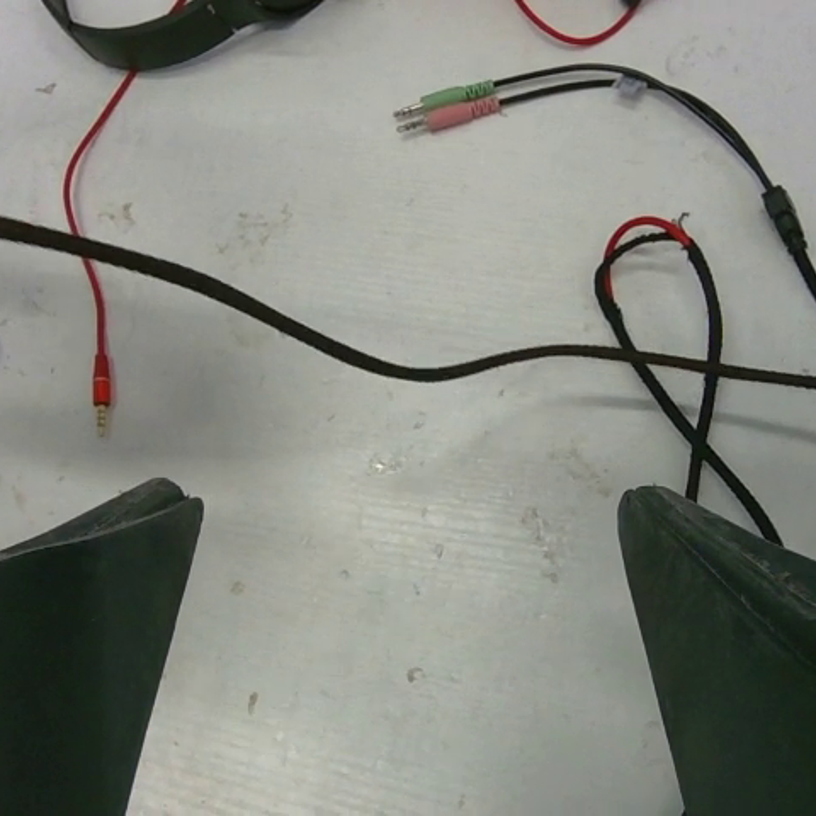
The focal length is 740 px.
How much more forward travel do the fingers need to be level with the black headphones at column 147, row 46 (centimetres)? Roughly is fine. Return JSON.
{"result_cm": 28}

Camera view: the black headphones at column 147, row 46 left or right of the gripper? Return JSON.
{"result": "left"}

